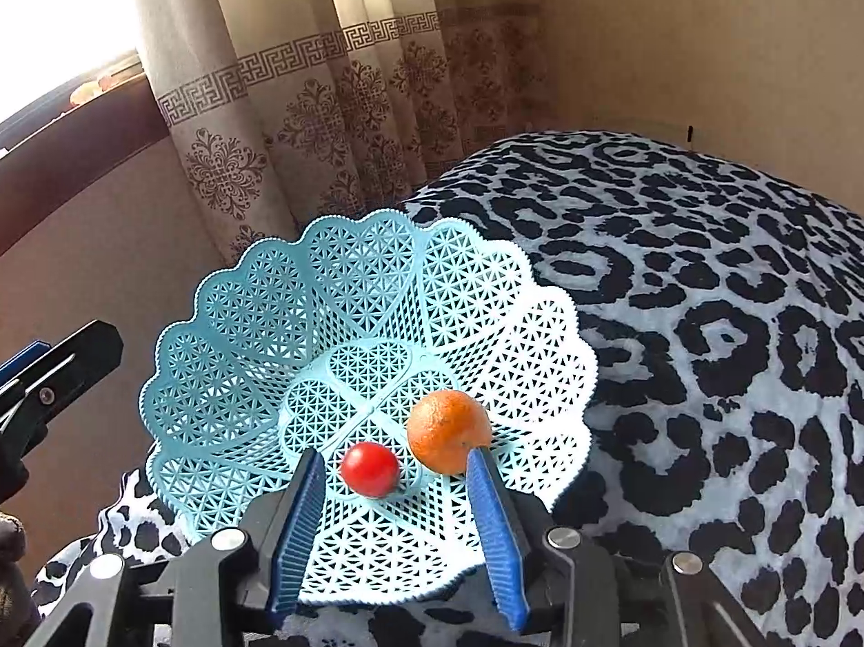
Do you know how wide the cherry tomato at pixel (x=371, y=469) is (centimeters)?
2.7 cm.
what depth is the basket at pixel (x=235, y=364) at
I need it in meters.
0.235 m.
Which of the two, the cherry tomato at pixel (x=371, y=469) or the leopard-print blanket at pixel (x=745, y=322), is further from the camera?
The leopard-print blanket.
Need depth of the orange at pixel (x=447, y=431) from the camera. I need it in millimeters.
186 mm.
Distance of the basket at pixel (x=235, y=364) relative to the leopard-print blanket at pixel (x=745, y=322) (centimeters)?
32.7 cm.
